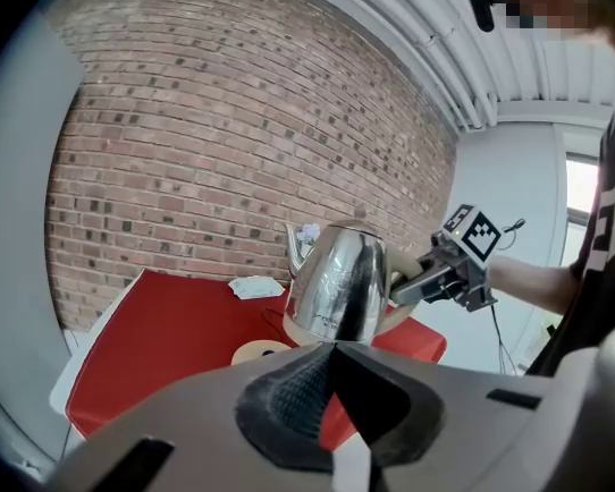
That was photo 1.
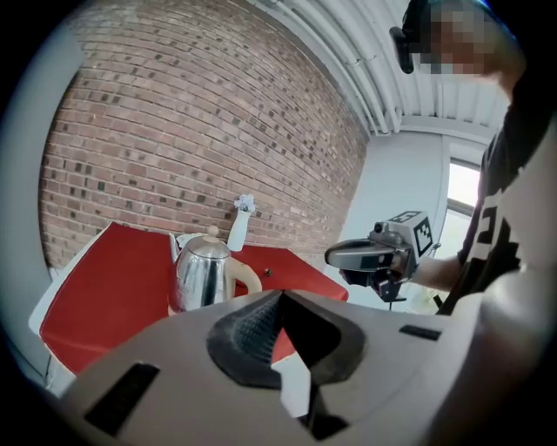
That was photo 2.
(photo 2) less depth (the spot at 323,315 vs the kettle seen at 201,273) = the spot at 323,315
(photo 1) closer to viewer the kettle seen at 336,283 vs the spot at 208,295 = the kettle seen at 336,283
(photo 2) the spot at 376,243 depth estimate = 0.196 m
